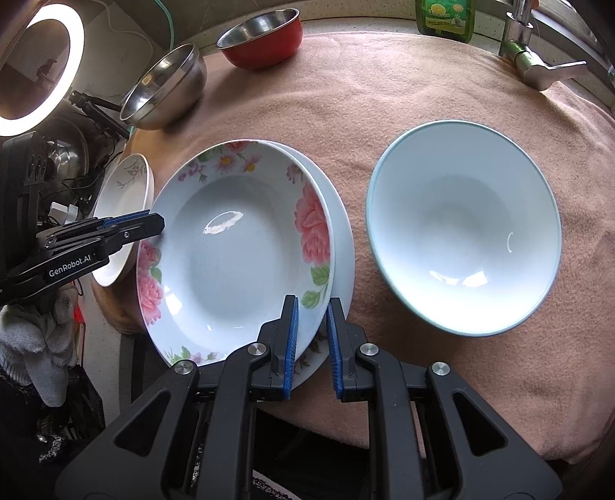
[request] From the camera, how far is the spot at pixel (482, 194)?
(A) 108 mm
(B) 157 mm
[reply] A
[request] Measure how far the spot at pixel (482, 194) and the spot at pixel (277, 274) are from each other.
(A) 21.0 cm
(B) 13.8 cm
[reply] B
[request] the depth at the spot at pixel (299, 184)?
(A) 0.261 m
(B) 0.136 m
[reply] B
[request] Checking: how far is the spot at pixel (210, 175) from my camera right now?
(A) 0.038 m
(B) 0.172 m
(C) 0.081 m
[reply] B
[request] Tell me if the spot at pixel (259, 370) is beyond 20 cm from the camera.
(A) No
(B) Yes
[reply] A
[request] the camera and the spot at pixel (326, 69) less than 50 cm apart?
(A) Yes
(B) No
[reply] A
